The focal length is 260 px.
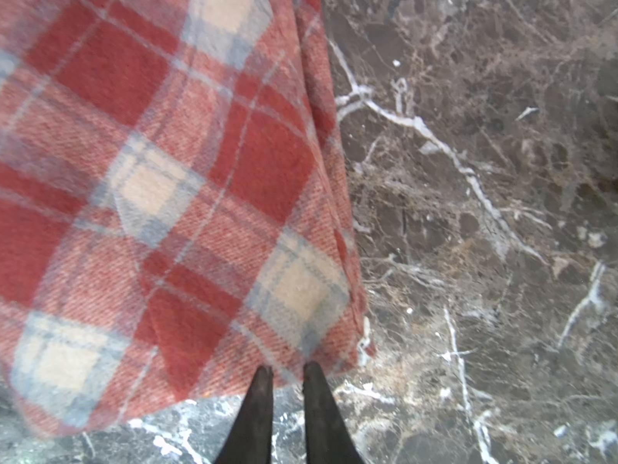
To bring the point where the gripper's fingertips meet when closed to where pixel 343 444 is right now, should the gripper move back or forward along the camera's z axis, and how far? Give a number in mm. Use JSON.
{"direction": "back", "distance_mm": 33}

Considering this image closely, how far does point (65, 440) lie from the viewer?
0.15m

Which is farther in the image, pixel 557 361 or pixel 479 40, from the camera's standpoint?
pixel 557 361

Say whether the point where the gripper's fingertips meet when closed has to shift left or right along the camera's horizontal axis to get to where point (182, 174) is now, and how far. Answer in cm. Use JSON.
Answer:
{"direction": "left", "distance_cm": 5.9}

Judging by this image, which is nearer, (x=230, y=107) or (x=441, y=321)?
(x=230, y=107)

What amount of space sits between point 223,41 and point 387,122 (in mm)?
110

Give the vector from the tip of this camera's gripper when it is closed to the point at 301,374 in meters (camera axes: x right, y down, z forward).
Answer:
(0.003, 0.034, 0.070)

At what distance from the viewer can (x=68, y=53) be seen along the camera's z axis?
114mm

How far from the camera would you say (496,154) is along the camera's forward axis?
0.639 ft

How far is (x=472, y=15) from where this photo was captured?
0.594 ft

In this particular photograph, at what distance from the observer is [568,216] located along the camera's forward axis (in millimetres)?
212

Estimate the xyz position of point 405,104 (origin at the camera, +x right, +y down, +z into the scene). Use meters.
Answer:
(0.063, -0.079, 0.177)

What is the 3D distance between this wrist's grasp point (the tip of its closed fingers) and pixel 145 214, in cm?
10.1

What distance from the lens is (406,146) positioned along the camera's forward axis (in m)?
0.18

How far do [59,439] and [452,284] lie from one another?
0.906ft

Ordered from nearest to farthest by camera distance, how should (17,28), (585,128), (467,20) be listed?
(17,28)
(467,20)
(585,128)

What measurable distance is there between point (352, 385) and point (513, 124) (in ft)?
0.68

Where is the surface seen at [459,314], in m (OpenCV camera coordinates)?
(0.109, 0.057, 0.201)

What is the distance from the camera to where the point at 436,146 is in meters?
0.18

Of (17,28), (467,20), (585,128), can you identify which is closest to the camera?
(17,28)

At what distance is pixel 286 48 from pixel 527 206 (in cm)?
19.9

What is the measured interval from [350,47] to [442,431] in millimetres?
266

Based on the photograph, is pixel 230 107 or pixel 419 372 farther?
pixel 419 372

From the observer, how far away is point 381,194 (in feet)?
0.59

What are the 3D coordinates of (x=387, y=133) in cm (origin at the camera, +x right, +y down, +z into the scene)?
(5.1, -6.1, 17.6)

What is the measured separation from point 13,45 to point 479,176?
272 millimetres

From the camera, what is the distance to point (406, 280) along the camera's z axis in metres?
0.19
